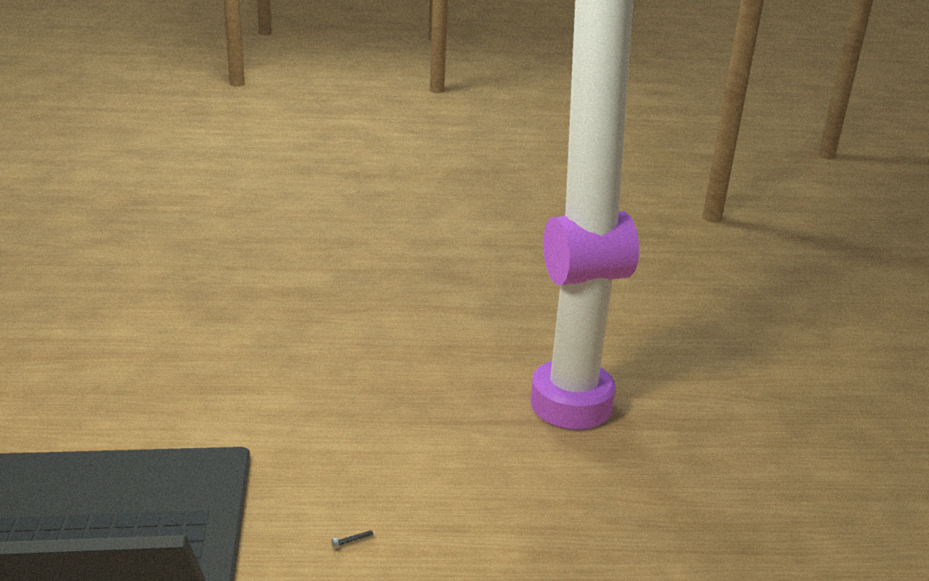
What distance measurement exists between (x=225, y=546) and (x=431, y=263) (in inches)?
21.52

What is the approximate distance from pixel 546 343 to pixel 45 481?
0.53 meters

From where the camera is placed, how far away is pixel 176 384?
3.220ft

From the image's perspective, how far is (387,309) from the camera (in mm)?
1132

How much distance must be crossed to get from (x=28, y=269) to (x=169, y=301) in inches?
7.68

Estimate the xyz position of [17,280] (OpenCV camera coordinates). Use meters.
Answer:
(-0.528, -0.012, 1.152)

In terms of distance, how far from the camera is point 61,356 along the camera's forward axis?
1.02 meters

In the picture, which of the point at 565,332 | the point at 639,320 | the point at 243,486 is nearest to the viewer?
the point at 243,486

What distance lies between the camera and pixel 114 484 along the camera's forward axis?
82.9cm

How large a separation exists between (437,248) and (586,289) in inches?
16.60

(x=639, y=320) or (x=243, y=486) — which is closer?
(x=243, y=486)

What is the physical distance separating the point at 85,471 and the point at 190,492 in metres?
0.10

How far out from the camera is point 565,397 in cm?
93.2

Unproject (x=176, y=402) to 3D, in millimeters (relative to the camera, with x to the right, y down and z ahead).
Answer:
(-282, 110, 955)

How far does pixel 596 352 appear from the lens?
92.5 centimetres

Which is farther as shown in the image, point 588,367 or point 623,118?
point 588,367

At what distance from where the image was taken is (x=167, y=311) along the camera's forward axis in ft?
3.63

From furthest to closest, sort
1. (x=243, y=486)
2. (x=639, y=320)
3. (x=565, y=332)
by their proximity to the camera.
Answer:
(x=639, y=320) → (x=565, y=332) → (x=243, y=486)

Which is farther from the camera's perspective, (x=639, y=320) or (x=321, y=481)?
(x=639, y=320)

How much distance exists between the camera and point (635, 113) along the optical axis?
71.22 inches

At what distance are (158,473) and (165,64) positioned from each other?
1.30 m

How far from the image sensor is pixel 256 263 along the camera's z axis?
121.8 centimetres

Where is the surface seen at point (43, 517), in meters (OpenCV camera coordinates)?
(-0.341, 0.184, 0.789)
